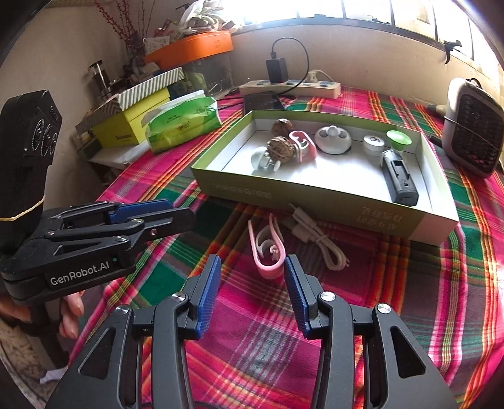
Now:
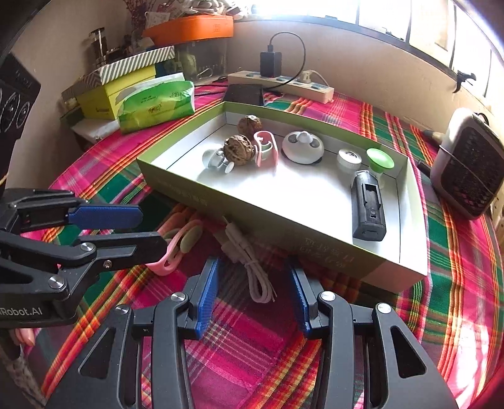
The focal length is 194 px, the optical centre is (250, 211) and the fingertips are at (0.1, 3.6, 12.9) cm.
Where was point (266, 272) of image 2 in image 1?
[335, 244]
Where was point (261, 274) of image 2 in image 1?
[333, 245]
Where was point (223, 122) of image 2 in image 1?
[254, 129]
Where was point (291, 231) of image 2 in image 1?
[349, 205]
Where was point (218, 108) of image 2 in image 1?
[248, 116]
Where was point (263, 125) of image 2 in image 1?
[294, 125]
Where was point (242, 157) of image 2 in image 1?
[286, 155]
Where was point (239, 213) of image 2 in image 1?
[300, 198]
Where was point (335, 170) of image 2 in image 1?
[363, 155]
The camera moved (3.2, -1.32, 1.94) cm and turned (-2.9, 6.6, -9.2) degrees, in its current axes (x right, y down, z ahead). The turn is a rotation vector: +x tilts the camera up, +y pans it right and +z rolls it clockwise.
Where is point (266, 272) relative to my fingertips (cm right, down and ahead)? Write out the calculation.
Match in image 1: (335, 244)
Lens distortion: too large to triangulate
Depth by eye ≈ 12.3 cm
Right of the camera ≈ 1.0 cm
Down from the camera ≈ 4.1 cm
From the fingertips = (right, down, depth) - fingertips = (1.0, 4.1, 12.3) - (0.1, 3.6, 12.9) = (0.9, 0.5, -0.6) cm
Between the fingers? yes
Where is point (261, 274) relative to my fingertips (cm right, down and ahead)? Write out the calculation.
Match in image 1: (333, 245)
Lens distortion: too large to triangulate
Depth by eye ≈ 11.3 cm
Right of the camera = (x - centre x) × depth / focal length = (261 - 250) × 11.3 / 194 = 0.6 cm
Down from the camera = (y - centre y) × depth / focal length = (274 - 211) × 11.3 / 194 = 3.7 cm
From the fingertips = (right, down, depth) - fingertips = (0.6, 3.7, 11.3) - (0.1, 3.6, 12.9) = (0.5, 0.1, -1.6) cm
Between the fingers? yes
